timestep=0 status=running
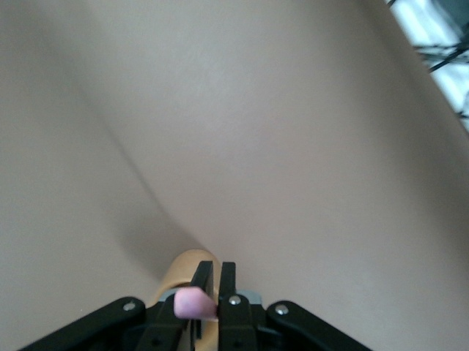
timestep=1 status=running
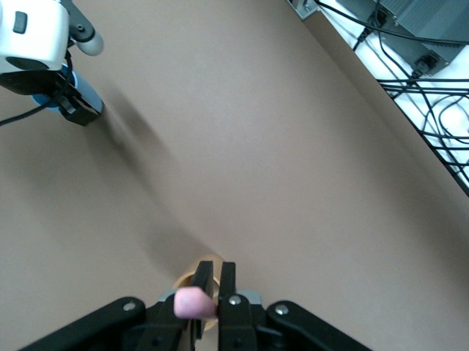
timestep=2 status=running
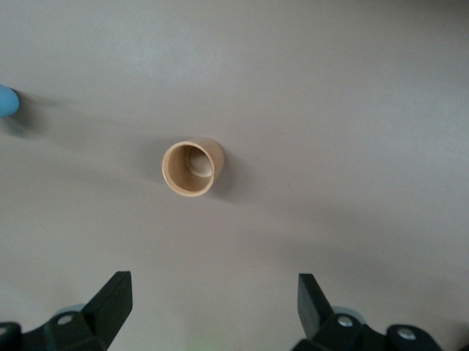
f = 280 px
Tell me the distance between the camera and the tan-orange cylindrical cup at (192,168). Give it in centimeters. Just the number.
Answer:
52.2
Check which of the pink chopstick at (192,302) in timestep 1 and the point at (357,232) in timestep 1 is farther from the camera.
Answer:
point at (357,232) in timestep 1
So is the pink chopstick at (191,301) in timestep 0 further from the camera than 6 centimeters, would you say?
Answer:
Yes.
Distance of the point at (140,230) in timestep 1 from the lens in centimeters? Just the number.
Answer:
52.4
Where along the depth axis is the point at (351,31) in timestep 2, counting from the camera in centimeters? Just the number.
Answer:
47.5
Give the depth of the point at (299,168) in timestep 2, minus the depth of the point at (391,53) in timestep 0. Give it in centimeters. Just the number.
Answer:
11.9
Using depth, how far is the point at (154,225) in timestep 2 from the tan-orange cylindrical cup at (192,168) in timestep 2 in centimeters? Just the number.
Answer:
15.2
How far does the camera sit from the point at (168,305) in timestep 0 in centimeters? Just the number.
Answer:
11.6
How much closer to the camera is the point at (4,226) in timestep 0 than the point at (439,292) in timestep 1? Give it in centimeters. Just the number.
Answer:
10.1
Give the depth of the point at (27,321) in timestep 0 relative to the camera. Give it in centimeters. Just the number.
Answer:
39.8
